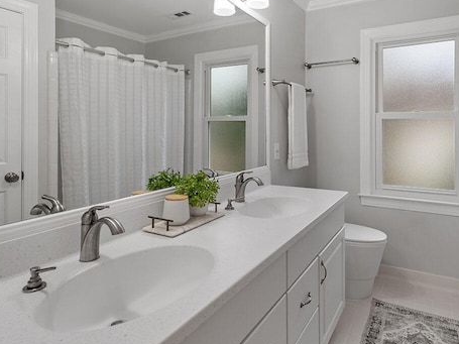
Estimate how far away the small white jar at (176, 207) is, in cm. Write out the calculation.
Edges: (175, 193), (175, 225)
Actual span ~ 12.3 cm
Span in the image = 225 - 193 = 32 px
Focal length ~ 320 px
Depth = focal length * actual span / span in the image = 320 * 12.3 / 32 = 123.0 cm
